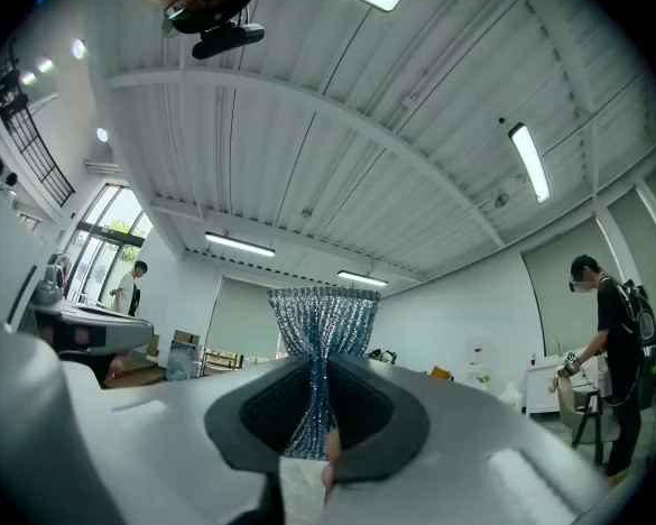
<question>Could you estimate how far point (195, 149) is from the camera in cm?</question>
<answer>135</answer>
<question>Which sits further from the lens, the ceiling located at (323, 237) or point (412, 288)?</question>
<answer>point (412, 288)</answer>
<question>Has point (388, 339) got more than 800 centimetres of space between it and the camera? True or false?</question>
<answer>false</answer>
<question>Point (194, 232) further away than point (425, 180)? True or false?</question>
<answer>true</answer>
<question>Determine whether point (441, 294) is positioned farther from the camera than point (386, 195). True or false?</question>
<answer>true</answer>
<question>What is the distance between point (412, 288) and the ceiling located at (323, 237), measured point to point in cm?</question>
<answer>272</answer>
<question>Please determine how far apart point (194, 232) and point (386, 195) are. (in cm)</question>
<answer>338</answer>
